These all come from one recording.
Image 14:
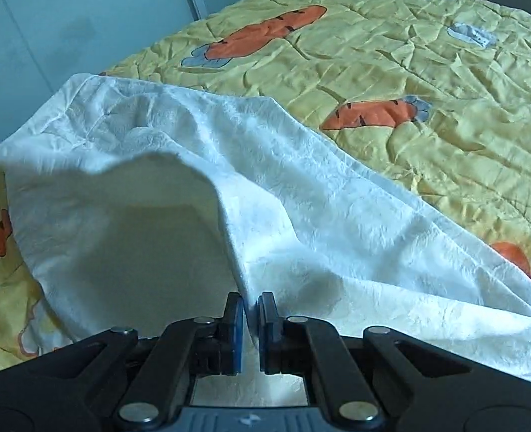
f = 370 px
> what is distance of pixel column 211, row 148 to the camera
301 millimeters from the camera.
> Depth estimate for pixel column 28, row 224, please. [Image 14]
About 276 millimeters.
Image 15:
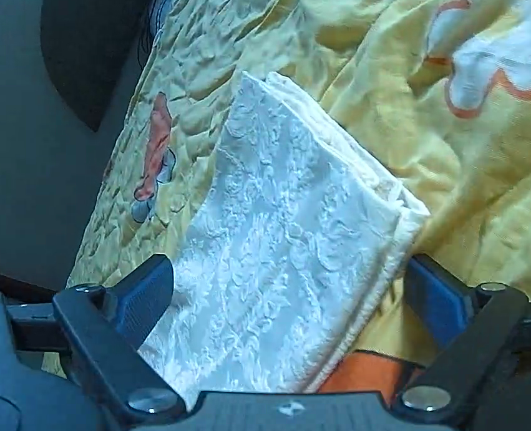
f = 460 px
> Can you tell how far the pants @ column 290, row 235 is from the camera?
Close to 182 millimeters.
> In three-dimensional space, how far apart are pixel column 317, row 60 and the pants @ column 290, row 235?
Estimated: 108 millimeters.
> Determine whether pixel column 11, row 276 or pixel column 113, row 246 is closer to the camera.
It's pixel column 113, row 246.
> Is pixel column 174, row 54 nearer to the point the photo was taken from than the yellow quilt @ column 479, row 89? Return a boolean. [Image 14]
False
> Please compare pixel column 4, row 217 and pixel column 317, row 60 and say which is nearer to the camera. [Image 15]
Pixel column 317, row 60, by the look of it.
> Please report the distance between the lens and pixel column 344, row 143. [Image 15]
Around 188 millimeters.
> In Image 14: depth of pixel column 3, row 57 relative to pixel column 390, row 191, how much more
About 412 millimeters.
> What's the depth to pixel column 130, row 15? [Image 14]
Roughly 816 millimeters.
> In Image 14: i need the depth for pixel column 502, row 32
376 millimeters from the camera.
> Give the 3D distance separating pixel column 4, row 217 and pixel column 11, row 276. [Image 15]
roughly 279 millimeters
